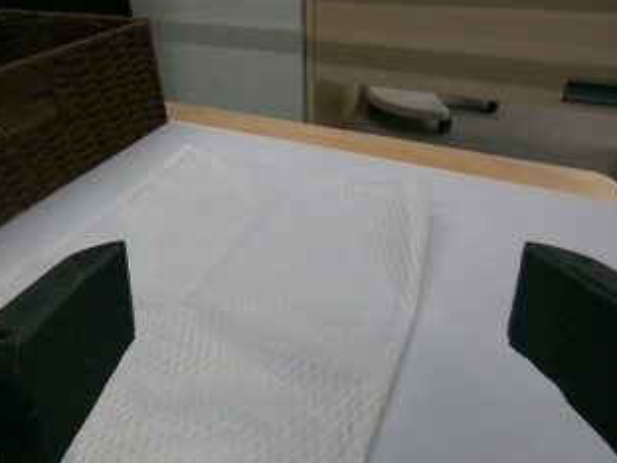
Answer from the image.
Compare the spot at pixel 159,307 with the spot at pixel 447,32: which one is closer to the camera?
The spot at pixel 159,307.
Quick one: depth of the spot at pixel 222,214 in mm? Roughly is fine.
367 mm.
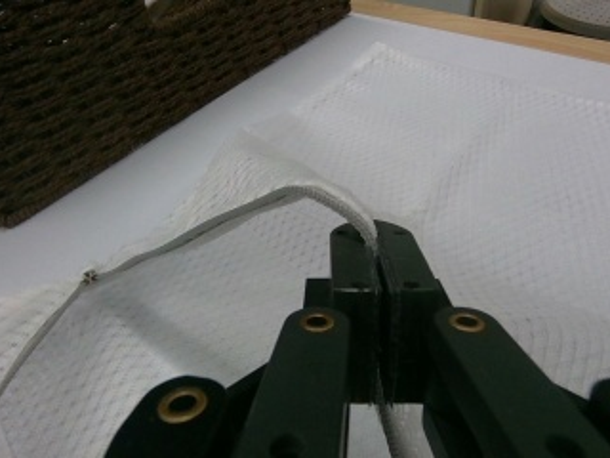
Compare the spot at pixel 124,352 with the spot at pixel 576,357: which one is closer to the camera?
The spot at pixel 576,357.
Quick one: depth of the spot at pixel 450,243 in mm? Roughly is fine.
213 mm.
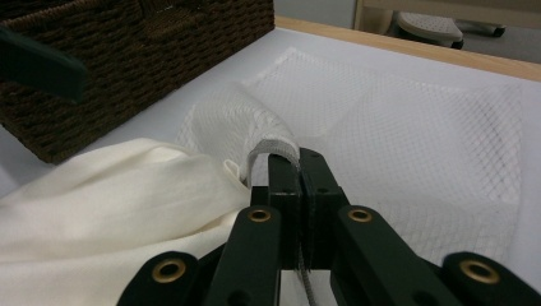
Compare the spot at pixel 204,94 with the spot at pixel 462,47: which one is closer to the camera?
The spot at pixel 204,94.
Quick one: depth of the spot at pixel 278,218 in mm? Roughly is fine.
69 mm.
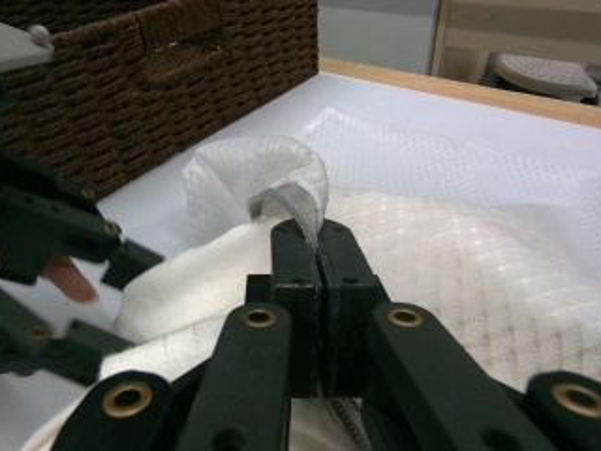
Compare the spot at pixel 51,250 with the spot at pixel 21,359: which one is closer to the camera?
The spot at pixel 21,359.
Quick one: depth of the spot at pixel 77,91 in mm? Roughly is fine.
270 mm.
